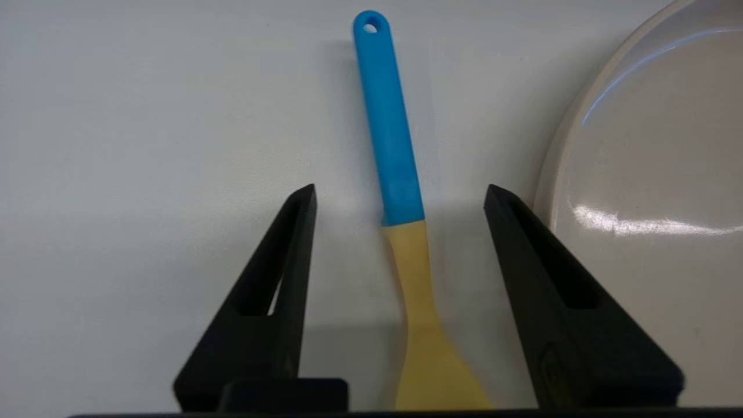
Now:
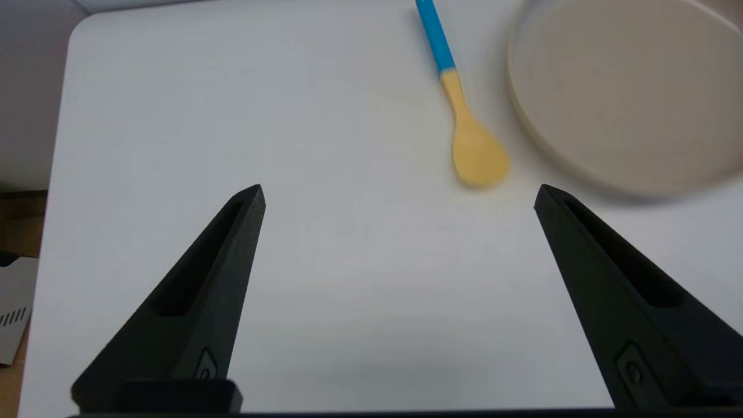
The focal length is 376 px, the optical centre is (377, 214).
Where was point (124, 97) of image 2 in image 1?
out of view
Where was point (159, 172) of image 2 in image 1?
out of view
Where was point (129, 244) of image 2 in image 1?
out of view
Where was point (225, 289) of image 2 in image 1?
on the gripper
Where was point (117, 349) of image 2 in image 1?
on the gripper
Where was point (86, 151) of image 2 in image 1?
out of view
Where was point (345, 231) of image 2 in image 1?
out of view
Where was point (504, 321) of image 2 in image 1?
out of view
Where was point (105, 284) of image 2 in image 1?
out of view
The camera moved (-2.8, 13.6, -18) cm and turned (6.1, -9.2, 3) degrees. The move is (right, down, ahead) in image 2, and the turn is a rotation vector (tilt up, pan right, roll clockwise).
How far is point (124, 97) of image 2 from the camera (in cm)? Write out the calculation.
Same point in image 1: out of view, so can't triangulate
Estimated depth ≈ 34.5 cm
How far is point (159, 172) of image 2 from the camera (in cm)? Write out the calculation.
Same point in image 1: out of view, so can't triangulate
Estimated depth ≈ 32.7 cm
